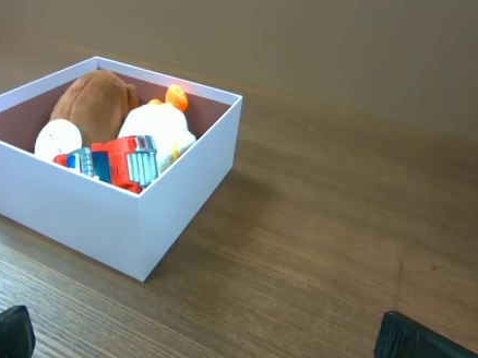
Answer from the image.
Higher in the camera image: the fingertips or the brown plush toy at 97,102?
The brown plush toy at 97,102 is higher in the camera image.
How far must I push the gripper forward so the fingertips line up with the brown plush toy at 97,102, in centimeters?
It's 28.1 centimeters.
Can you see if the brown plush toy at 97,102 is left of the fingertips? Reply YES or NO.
YES
